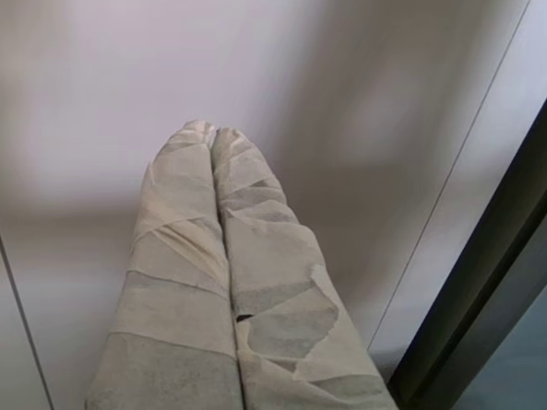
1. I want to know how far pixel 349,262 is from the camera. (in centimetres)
74.1 cm
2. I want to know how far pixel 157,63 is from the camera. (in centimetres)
44.8 cm
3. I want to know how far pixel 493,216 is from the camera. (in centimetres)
78.0 cm
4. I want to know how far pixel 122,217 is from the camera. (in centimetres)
56.5 cm
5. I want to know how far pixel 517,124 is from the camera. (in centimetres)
64.3 cm
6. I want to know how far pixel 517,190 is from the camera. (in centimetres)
73.6 cm
